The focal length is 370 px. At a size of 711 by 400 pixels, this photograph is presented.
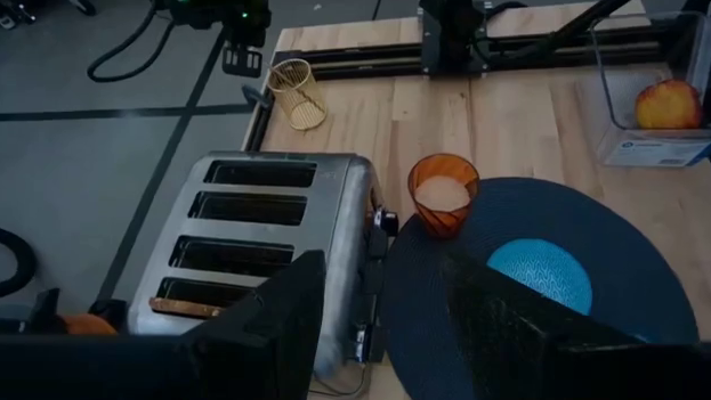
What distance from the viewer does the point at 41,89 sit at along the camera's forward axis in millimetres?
2427

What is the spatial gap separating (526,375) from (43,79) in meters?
3.340

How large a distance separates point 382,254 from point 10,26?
398.4cm

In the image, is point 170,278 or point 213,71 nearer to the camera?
point 170,278

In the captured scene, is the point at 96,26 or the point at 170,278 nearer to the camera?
the point at 170,278

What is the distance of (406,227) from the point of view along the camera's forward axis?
1.848 feet

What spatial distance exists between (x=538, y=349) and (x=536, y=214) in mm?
532

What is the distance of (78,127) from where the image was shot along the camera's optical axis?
2169mm

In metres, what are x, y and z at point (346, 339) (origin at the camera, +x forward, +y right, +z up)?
(0.354, -0.009, -0.134)

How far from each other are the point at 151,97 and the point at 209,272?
7.286 ft

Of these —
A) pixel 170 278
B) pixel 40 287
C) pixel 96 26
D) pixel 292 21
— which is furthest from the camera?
pixel 96 26

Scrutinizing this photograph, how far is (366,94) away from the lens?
0.733 meters

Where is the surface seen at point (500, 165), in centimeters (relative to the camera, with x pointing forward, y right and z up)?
(59.7, 23.4, 5.5)

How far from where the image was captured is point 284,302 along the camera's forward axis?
7.0 centimetres

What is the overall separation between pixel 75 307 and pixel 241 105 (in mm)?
1216

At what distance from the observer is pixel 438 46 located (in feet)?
2.324

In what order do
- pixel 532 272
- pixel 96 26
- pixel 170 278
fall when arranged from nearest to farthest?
1. pixel 170 278
2. pixel 532 272
3. pixel 96 26

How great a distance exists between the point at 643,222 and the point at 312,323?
1.934ft

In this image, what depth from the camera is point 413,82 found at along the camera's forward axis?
72.5 cm

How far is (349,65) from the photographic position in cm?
76.8

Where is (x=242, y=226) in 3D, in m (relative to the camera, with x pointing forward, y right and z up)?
(0.399, -0.122, -0.028)

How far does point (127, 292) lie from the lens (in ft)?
5.048

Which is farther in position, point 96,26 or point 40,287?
point 96,26
